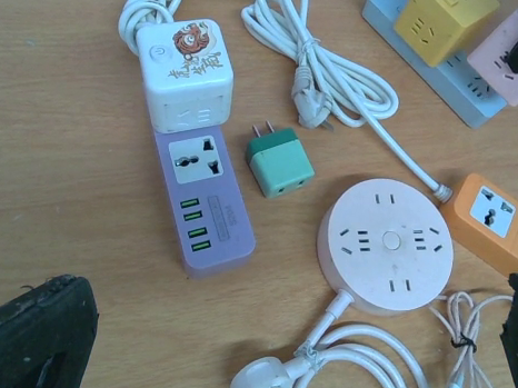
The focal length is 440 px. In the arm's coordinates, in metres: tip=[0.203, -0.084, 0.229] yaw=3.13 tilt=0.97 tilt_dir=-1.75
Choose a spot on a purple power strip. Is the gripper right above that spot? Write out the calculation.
Purple power strip: at (215, 229)
Going straight down, the gripper lands at: (216, 355)
Gap right in the image ≈ -0.011 m
Gap up in the image ≈ 0.077 m
Image right, in the arm's axes = (cos(yaw), sin(yaw)) = (cos(3.13), sin(3.13)) = (-1.000, 0.012)
Image up, in the arm's axes = (-sin(yaw), cos(yaw)) = (-0.012, -1.000)
Move = gap right * image right + gap up * image up = -0.011 * (-1.000, 0.012) + 0.077 * (-0.012, -1.000) = (0.010, -0.077) m
Target = tip + move = (0.203, -0.084) + (0.010, -0.077) = (0.213, -0.161) m
Distance to move = sqrt(0.010^2 + (-0.077)^2) = 0.078 m
Lined up (within 0.02 m)? 0.078 >= 0.02, so no
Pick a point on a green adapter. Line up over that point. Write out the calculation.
Green adapter: at (279, 162)
Going straight down, the gripper lands at: (216, 355)
Gap right in the image ≈ 0.033 m
Gap up in the image ≈ 0.135 m
Image right, in the arm's axes = (cos(yaw), sin(yaw)) = (cos(3.13), sin(3.13)) = (-1.000, 0.012)
Image up, in the arm's axes = (-sin(yaw), cos(yaw)) = (-0.012, -1.000)
Move = gap right * image right + gap up * image up = 0.033 * (-1.000, 0.012) + 0.135 * (-0.012, -1.000) = (-0.035, -0.135) m
Target = tip + move = (0.203, -0.084) + (-0.035, -0.135) = (0.168, -0.219) m
Distance to move = sqrt((-0.035)^2 + (-0.135)^2) = 0.139 m
Lined up before the move (within 0.02 m)? 0.139 >= 0.02, so no
